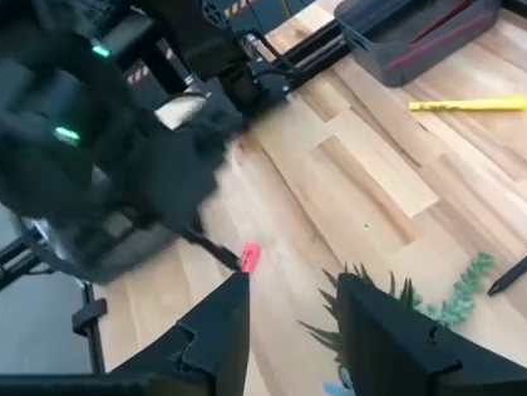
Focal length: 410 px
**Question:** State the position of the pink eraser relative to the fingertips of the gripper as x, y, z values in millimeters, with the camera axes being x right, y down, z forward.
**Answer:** (-19, 21, 424)

